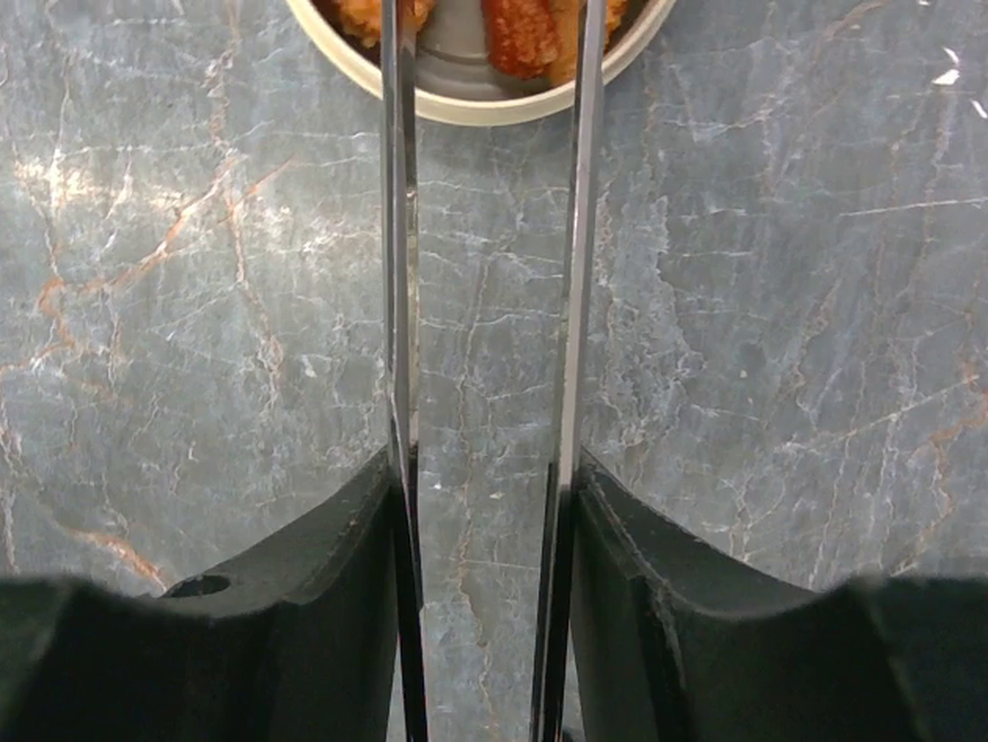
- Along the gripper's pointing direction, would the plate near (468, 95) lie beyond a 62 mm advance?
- yes
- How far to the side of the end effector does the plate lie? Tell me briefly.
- From here, 5 mm to the left.
